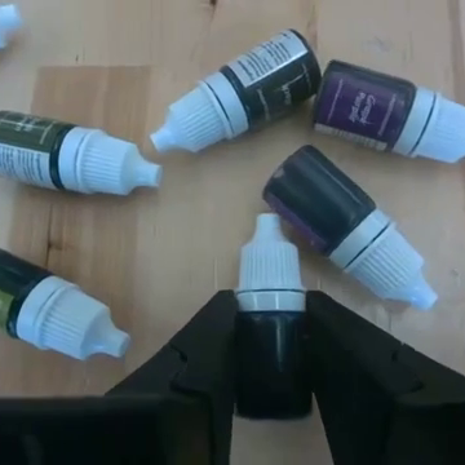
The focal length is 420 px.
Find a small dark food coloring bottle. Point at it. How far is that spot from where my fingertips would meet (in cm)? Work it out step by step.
Where the fingertips would meet: pixel (270, 307), depth: about 10.9 cm
Small dark food coloring bottle: pixel (3, 291), depth: about 10.1 cm
Ahead = object depth - fingertip depth = 10.1 - 10.9 = -0.8 cm
Right of the fingertips: about -6.5 cm
Down from the fingertips: about -0.5 cm
Distance = sqrt(ahead^2 + right^2 + down^2) = sqrt((-0.8)^2 + (-6.5)^2 + (-0.5)^2) = 6.6 cm
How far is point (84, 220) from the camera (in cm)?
12.2
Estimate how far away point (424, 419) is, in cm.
5.1
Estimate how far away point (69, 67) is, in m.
0.14
